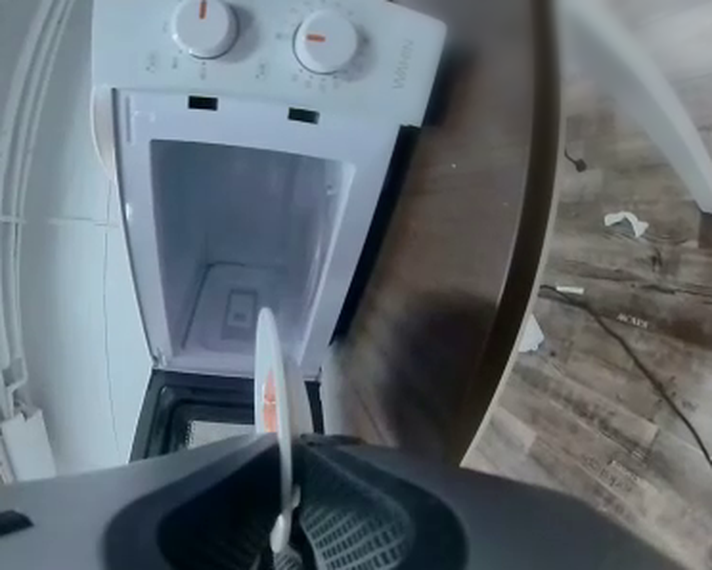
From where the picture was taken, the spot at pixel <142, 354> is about 200.3 centimetres away.
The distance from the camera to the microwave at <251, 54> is 14.6 centimetres.
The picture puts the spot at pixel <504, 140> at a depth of 15.1 centimetres.
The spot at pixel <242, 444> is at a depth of 8.8 centimetres.
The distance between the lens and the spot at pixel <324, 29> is 13.8 centimetres.
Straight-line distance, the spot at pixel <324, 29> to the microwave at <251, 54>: 4.9 centimetres.
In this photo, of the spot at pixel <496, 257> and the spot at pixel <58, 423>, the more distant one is the spot at pixel <58, 423>.
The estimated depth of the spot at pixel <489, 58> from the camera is 15.5 centimetres.
